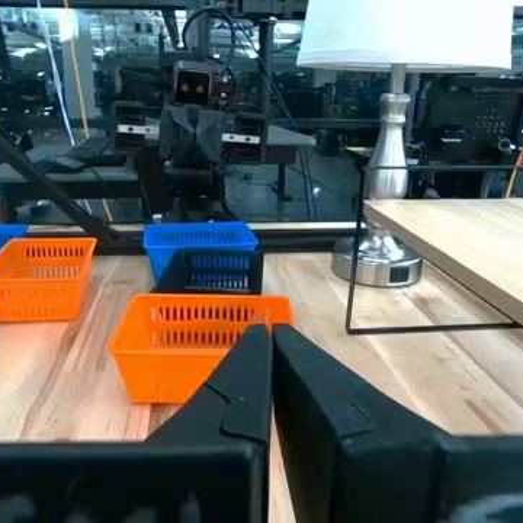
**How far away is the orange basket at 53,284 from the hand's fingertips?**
44.0 centimetres in a straight line.

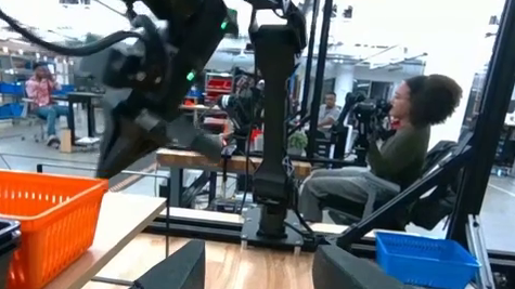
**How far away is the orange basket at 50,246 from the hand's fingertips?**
22.6 centimetres in a straight line.

